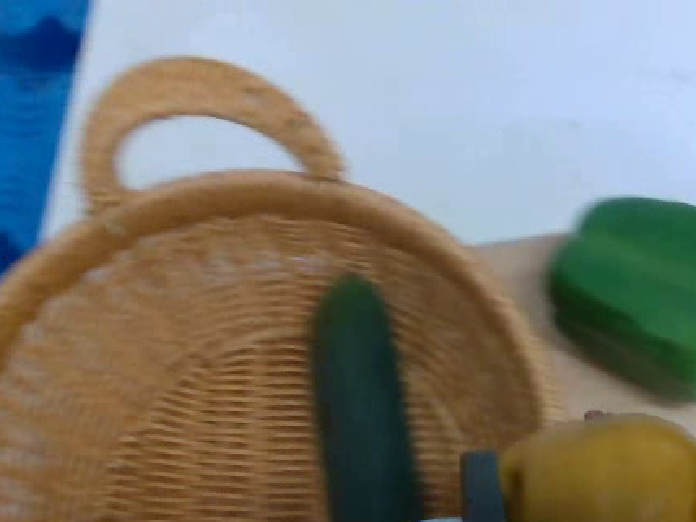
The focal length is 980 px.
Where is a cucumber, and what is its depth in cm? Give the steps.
Pixel: (361, 408)
Edges: (318, 423), (407, 412)
Size in the image = √((407 - 318)² + (423 - 412)²) = 90 px
True size ≈ 3.7 cm
Distance from the camera = focal length · true size / size in the image = 980 · 3.7 / 90 = 40.3 cm
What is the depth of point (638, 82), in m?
0.49
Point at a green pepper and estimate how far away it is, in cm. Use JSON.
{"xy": [654, 293], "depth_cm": 38.1}
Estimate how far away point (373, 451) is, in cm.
39.0
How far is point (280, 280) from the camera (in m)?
0.45
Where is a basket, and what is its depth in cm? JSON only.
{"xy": [111, 490], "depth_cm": 44.9}
